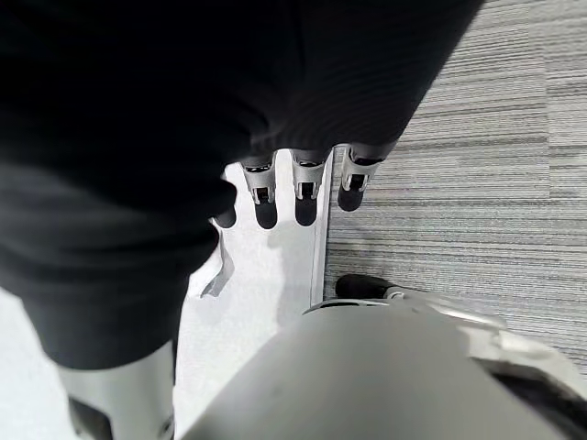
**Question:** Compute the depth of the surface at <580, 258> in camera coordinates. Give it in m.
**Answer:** 0.471

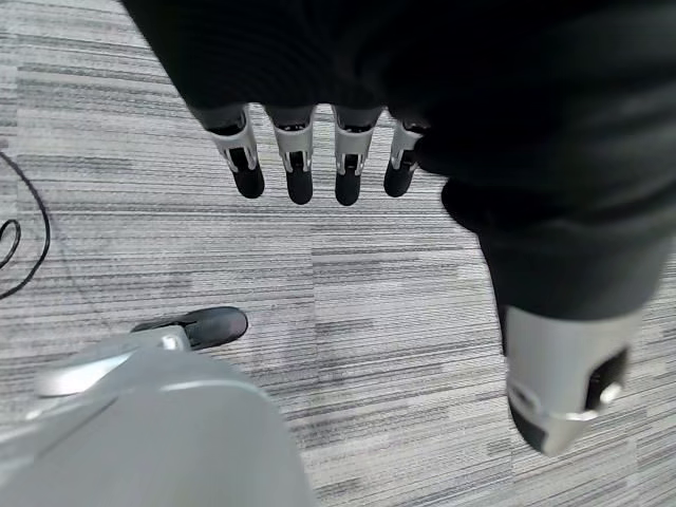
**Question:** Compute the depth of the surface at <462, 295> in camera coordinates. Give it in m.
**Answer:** 0.718

